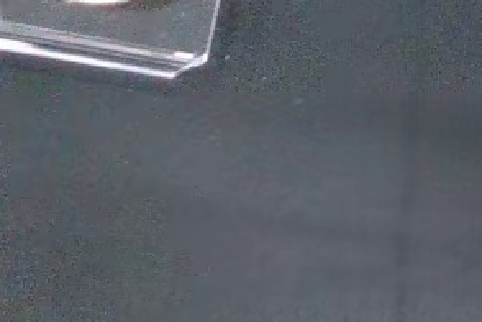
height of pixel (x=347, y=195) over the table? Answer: around 0 centimetres
